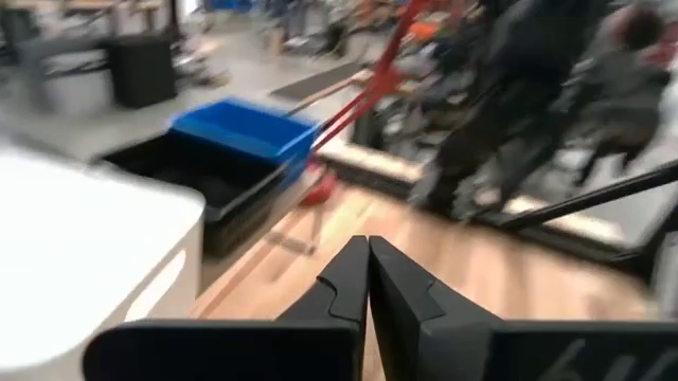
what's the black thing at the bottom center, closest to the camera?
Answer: The gripper's fingers
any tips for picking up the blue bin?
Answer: Grip it by its rim and lift slowly, keeping it level in case there's something inside.
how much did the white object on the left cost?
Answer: Can't tell, nothing in the photo shows its price.
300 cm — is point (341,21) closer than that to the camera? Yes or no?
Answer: no
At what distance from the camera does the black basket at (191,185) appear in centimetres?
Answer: 39.3
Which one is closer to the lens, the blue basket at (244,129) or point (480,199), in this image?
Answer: blue basket at (244,129)
